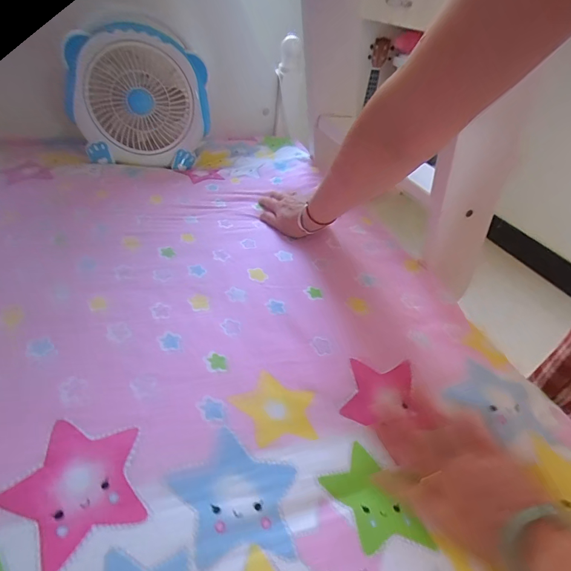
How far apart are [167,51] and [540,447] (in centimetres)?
78.4

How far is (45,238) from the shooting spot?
1.655 ft

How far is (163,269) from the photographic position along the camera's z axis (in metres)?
0.496

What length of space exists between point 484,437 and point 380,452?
0.100 m

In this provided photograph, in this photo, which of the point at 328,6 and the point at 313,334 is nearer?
the point at 313,334

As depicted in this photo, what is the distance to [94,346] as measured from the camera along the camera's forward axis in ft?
1.260

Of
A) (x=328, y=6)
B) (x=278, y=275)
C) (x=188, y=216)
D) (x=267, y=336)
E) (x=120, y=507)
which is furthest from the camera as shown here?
(x=328, y=6)

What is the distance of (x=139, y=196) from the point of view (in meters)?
0.610

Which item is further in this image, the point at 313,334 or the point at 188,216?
the point at 188,216

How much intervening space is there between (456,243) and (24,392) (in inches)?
21.38

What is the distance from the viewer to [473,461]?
1.122 ft

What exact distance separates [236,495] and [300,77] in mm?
884

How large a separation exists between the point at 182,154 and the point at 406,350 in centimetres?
56.9

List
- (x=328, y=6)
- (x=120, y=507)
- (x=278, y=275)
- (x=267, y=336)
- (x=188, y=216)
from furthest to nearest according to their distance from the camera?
1. (x=328, y=6)
2. (x=188, y=216)
3. (x=278, y=275)
4. (x=267, y=336)
5. (x=120, y=507)

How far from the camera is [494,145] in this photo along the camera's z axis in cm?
42.8

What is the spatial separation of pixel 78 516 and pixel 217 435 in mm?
118

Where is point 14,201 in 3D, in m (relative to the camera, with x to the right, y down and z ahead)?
(-0.411, -0.127, 0.559)

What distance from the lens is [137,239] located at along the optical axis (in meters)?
0.535

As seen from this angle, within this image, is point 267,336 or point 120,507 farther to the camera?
point 267,336

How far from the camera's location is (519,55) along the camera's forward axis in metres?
0.243

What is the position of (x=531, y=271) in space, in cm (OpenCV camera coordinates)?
(75.9, -4.2, 113.6)

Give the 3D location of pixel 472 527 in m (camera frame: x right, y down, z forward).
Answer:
(0.154, 0.200, 0.305)

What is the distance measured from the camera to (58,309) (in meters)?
0.417
